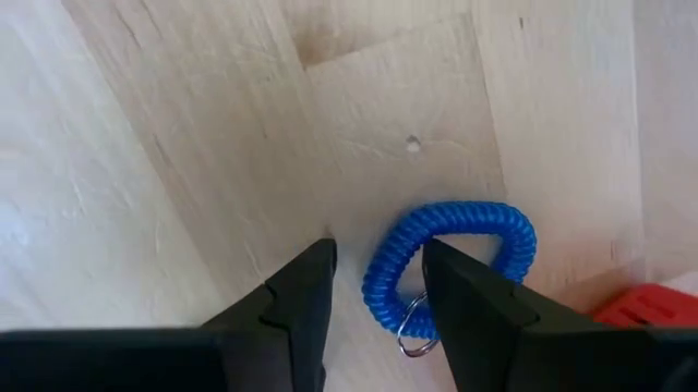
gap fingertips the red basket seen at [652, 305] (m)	0.096
